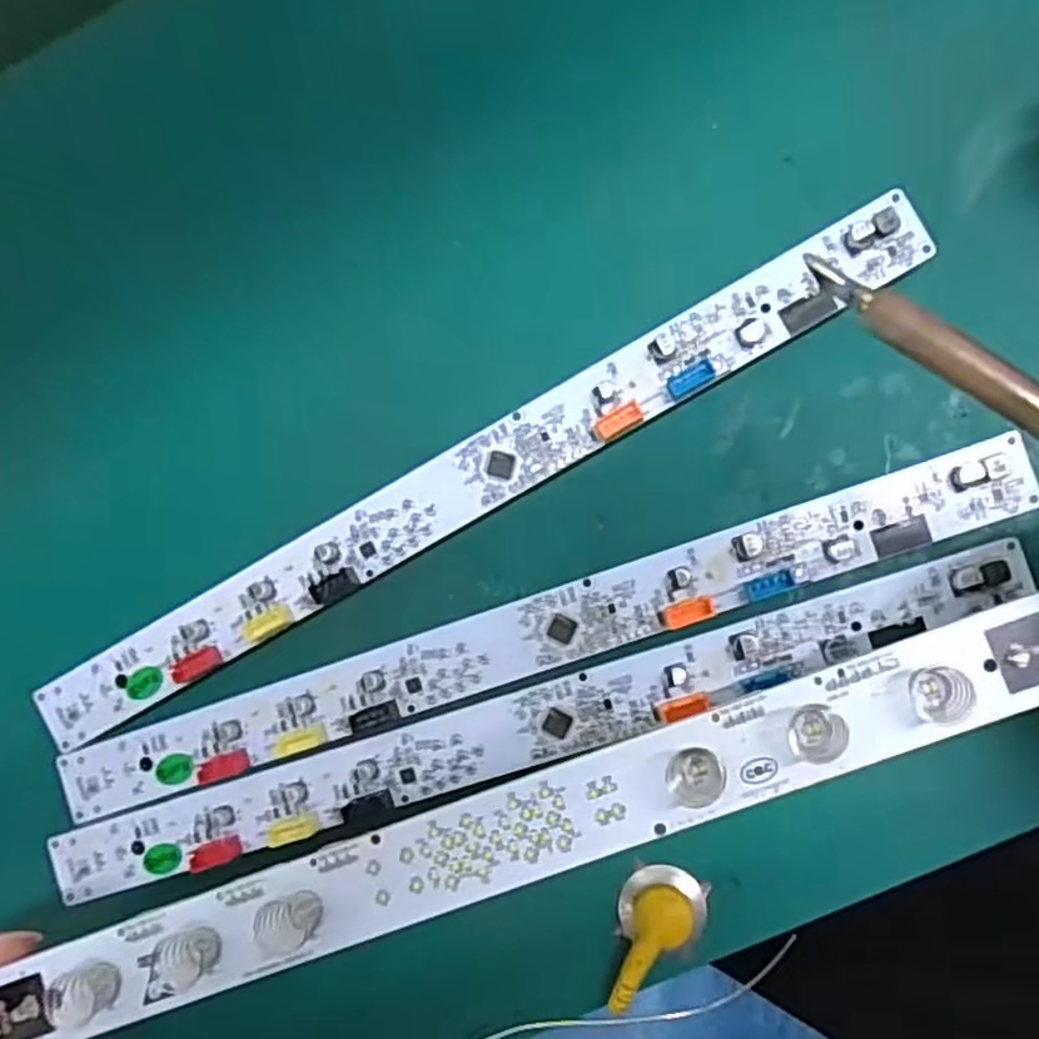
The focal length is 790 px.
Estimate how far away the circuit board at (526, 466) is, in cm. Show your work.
Endpoints: (45, 726), (917, 222)
Real span ~ 28.8 cm
Span in the image = sqrt((917 - 45)**2 + (726 - 222)**2) = 1007 px
Depth = focal length * real span / span in the image = 790 * 28.8 / 1007 = 22.6 cm
